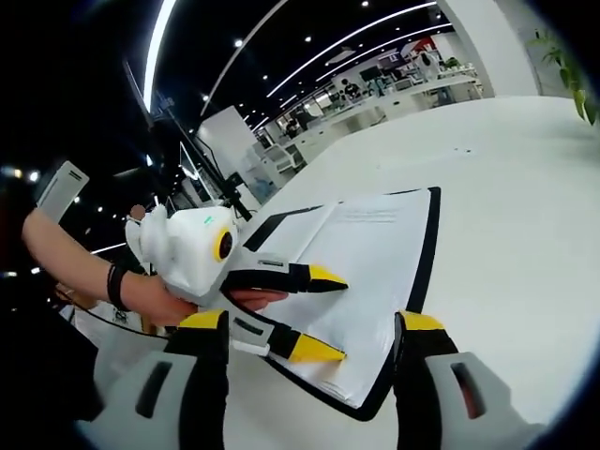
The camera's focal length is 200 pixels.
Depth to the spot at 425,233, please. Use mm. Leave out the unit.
217
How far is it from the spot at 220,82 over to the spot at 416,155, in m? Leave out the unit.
4.098
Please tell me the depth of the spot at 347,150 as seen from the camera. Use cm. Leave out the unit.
76.1
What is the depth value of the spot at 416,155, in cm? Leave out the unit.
39.5
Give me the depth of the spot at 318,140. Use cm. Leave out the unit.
259.2
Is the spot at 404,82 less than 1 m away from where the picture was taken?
No
